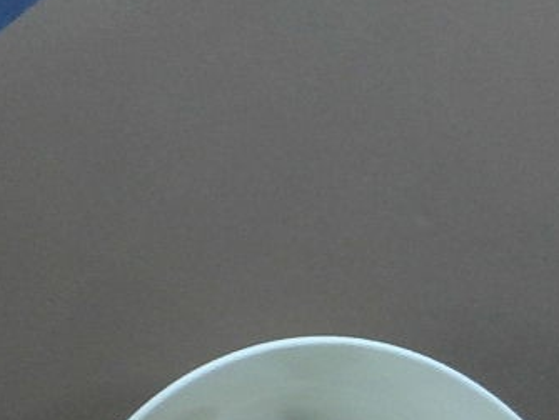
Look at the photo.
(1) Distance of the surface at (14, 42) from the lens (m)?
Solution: 0.223 m.
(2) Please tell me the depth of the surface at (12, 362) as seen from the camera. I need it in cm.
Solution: 19.7 cm.
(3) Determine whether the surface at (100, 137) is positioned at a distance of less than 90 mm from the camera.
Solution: No.
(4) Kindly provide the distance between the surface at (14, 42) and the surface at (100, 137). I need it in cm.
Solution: 3.9 cm.
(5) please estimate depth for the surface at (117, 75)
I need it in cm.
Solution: 22.6 cm.
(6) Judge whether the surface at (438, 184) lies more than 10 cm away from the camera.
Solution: Yes.
